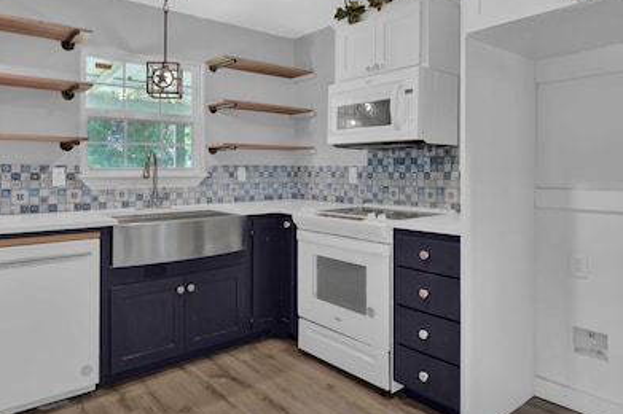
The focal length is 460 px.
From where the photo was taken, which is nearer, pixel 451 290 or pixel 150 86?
pixel 451 290

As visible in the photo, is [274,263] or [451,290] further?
[274,263]

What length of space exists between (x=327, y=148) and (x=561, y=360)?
7.25 feet

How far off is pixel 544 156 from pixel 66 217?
264 cm

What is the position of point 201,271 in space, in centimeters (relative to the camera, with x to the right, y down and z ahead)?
(-69, 40, 288)

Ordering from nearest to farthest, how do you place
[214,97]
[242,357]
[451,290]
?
1. [451,290]
2. [242,357]
3. [214,97]

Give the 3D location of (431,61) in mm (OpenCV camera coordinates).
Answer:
(677, -834, 2640)

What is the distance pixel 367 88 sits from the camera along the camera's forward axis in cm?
288

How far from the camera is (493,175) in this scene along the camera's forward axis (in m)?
2.23

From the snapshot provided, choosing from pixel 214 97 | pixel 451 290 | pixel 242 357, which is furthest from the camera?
pixel 214 97

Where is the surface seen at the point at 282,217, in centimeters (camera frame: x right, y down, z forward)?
(-21, 7, 325)

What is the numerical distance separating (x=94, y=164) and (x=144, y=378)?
4.66 ft

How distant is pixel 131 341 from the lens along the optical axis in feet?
8.56

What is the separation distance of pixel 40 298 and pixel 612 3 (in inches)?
109

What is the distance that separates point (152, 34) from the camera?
3.24 m

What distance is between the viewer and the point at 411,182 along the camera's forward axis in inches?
126

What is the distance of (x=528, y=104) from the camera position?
96.8 inches

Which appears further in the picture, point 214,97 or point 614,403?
point 214,97

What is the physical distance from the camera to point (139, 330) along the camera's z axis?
2637mm

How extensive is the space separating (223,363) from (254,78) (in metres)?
2.27

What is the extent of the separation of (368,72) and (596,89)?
48.1 inches

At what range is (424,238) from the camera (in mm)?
2342

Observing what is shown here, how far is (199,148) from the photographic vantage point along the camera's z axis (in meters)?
3.53
